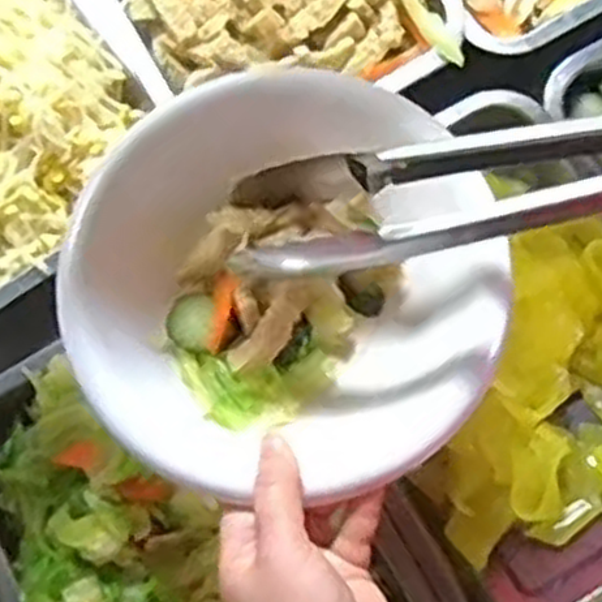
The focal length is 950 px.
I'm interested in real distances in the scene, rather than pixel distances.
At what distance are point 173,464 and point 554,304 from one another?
0.809 feet

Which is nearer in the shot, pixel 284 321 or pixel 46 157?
pixel 284 321

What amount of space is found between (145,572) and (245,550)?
0.361 feet

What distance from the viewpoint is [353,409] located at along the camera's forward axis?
46.2 cm

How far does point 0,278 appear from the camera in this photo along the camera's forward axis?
596mm

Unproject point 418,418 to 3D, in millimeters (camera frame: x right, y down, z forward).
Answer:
(55, 54, 446)

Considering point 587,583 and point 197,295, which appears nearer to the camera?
point 197,295

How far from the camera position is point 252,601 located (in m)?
0.403

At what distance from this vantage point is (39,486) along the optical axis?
0.527 metres

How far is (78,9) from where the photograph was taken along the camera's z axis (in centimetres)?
61.2

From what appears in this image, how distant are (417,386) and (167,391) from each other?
0.120 metres

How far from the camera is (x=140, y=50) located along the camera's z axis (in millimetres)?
600

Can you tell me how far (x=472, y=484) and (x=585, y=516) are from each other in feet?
0.224

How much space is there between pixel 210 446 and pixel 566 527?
0.228m

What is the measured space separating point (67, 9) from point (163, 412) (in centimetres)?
30.1

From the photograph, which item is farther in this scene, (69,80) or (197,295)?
(69,80)

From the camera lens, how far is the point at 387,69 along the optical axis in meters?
0.603

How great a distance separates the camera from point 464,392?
0.444m

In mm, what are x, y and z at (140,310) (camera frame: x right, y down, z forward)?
(-78, 4, 462)

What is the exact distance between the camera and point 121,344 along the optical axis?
17.97 inches

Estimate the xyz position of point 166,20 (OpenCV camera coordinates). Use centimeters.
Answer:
(-8.5, -17.7, 58.9)
